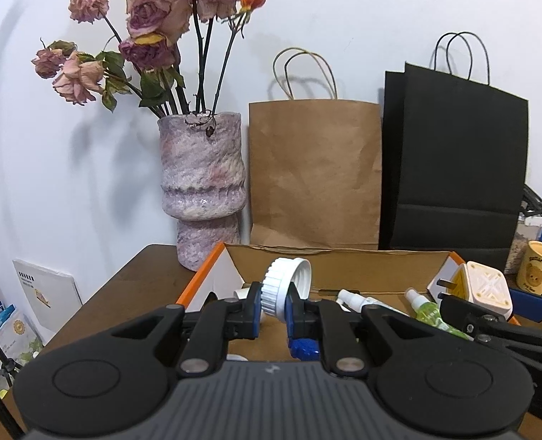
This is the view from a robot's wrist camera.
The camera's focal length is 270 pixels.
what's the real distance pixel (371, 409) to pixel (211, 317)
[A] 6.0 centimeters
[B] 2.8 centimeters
A
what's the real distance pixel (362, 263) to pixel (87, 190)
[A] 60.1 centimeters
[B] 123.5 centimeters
A
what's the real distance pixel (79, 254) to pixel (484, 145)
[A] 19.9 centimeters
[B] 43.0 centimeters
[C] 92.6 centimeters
C
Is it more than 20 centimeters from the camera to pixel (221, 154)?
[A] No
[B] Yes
B
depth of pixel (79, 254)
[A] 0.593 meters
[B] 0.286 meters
A
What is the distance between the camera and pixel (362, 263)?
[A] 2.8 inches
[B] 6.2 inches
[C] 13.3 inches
C
